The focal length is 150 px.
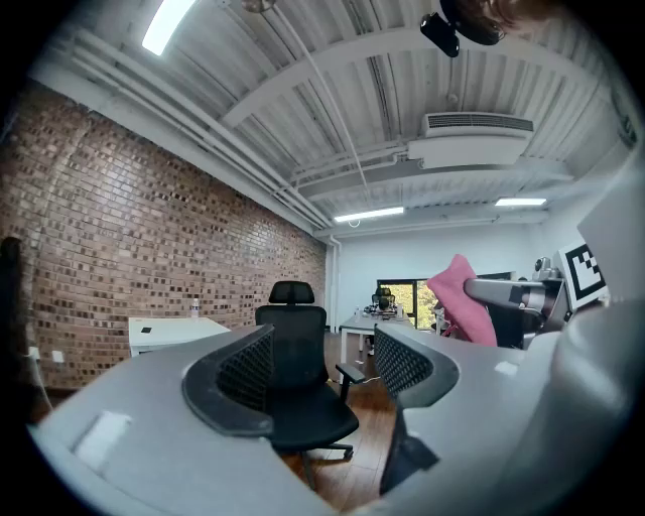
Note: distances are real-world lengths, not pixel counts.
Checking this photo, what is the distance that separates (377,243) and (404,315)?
217.6 cm

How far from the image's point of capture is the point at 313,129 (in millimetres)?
1528

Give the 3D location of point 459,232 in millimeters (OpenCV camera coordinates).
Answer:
(3316, -541, 3010)

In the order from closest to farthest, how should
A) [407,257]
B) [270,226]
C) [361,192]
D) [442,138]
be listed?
[442,138], [270,226], [361,192], [407,257]

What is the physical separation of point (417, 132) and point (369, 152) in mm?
684

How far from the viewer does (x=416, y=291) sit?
3.382 meters

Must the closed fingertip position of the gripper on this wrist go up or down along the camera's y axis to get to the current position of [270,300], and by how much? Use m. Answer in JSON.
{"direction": "down", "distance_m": 0.300}

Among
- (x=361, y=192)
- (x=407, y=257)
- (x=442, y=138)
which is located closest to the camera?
(x=442, y=138)

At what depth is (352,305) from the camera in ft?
12.484

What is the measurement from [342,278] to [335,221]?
5.018 feet

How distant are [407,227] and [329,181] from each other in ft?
6.183

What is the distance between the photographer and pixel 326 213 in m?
3.730

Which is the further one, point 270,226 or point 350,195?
point 350,195

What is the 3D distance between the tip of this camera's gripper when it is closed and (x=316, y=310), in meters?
1.122

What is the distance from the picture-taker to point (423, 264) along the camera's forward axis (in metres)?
3.280

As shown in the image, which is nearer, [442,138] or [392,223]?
[442,138]

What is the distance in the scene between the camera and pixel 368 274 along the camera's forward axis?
3784 millimetres

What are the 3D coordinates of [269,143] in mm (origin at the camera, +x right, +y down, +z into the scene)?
(-728, -1473, 1696)

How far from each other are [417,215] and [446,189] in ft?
2.680

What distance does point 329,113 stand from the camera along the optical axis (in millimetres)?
1310

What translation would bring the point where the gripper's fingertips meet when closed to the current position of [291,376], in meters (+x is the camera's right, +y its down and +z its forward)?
(-0.227, 0.768, 0.737)

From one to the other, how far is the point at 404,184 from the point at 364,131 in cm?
140.5

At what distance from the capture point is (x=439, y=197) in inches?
105.48

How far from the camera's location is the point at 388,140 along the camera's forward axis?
5.262ft

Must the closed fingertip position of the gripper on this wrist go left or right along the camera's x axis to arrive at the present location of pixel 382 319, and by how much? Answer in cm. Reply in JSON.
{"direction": "right", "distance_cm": 75.8}

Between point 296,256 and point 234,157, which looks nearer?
point 234,157

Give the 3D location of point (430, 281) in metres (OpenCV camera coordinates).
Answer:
(0.163, 0.042, 0.203)
